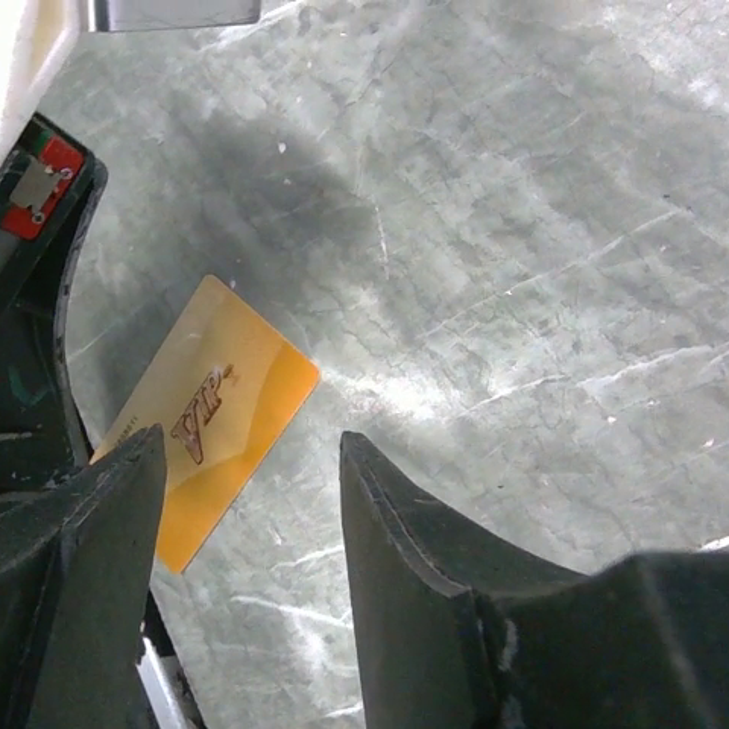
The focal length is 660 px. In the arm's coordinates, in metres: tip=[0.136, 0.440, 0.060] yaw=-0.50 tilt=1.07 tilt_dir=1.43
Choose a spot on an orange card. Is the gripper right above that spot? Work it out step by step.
Orange card: at (228, 378)
Spot straight below the gripper: (344, 440)
Error right in the picture ≈ -0.039 m
Error up in the picture ≈ 0.020 m
Picture right, in the arm's axes = (cos(yaw), sin(yaw)) = (cos(-0.50), sin(-0.50)) = (0.878, -0.479)
Picture up, in the arm's axes = (-sin(yaw), cos(yaw)) = (0.479, 0.878)
Move = error right × picture right + error up × picture up = -0.039 × (0.878, -0.479) + 0.020 × (0.479, 0.878) = (-0.025, 0.036) m
Goal = tip + move = (0.136, 0.440) + (-0.025, 0.036) = (0.111, 0.476) m
Length of the move = √((-0.025)² + 0.036²) = 0.044 m
Lined up (within 0.02 m)? 0.044 ≥ 0.02, so no
